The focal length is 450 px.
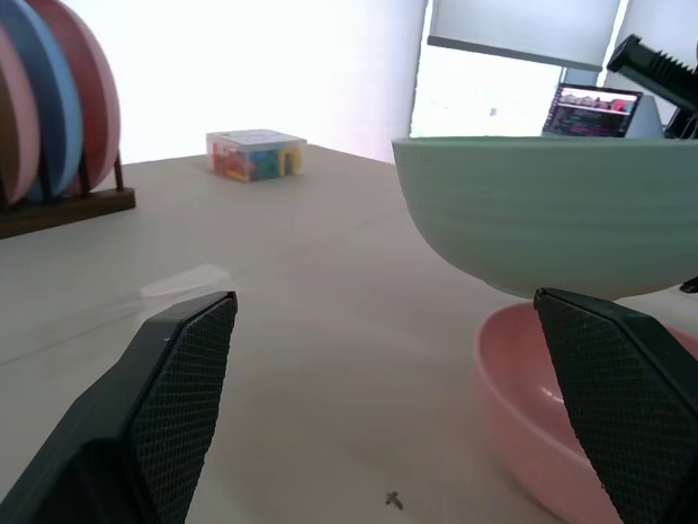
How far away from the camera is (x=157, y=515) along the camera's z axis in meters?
0.062

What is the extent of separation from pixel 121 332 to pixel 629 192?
0.979 ft

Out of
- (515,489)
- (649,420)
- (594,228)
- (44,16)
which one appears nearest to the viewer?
(649,420)

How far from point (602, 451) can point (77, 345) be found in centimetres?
30.2

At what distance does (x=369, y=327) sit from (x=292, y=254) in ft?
0.475

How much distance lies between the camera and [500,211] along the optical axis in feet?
0.518

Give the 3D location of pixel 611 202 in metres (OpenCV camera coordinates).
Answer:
(0.083, -0.019, 0.139)

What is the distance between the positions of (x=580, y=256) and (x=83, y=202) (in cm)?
51.6

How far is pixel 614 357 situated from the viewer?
7.3cm

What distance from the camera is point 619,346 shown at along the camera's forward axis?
7.1 centimetres

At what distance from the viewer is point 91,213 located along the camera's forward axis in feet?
1.645

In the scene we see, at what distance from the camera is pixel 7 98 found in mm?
388

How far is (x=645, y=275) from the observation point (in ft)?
0.522

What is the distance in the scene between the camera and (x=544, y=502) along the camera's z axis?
18.5cm

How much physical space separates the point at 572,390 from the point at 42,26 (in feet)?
1.668

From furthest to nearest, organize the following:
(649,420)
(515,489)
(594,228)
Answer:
(515,489) > (594,228) > (649,420)

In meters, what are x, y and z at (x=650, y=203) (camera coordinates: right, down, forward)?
(0.094, -0.018, 0.138)

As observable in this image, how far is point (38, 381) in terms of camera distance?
0.252 meters

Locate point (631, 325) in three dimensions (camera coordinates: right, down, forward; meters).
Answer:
(0.047, 0.010, 0.073)

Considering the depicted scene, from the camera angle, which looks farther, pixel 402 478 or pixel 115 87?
pixel 115 87

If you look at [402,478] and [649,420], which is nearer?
[649,420]

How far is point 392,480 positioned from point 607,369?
0.156 m

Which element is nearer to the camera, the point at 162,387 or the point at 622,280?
the point at 162,387
